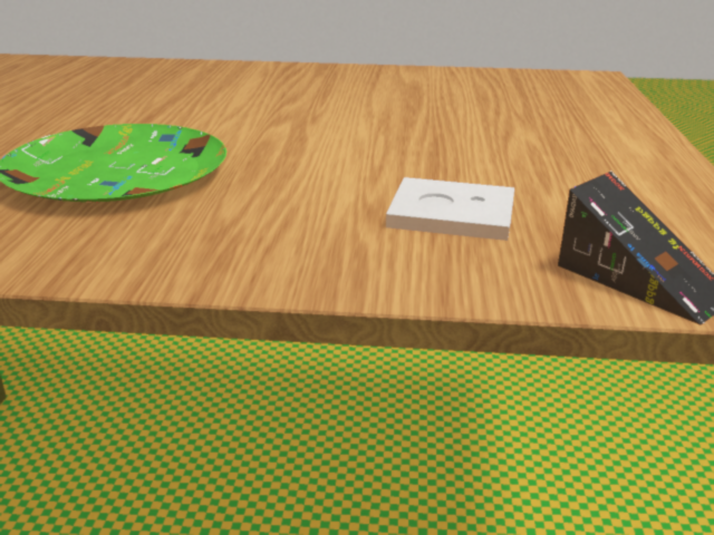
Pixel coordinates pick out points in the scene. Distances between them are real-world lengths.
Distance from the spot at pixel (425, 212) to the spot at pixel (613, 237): 17.9 centimetres
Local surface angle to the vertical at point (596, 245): 0 degrees
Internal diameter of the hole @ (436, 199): 3.4 centimetres
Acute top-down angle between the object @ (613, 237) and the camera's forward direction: 43 degrees
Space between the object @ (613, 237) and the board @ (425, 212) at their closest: 5.9 centimetres
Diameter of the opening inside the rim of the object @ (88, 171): 23.7 centimetres
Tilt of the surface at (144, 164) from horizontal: 0 degrees
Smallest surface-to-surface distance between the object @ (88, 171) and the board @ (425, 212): 19.4 centimetres
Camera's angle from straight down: 62 degrees
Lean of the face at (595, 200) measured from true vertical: 61 degrees
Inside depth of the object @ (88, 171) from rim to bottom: 1.6 centimetres
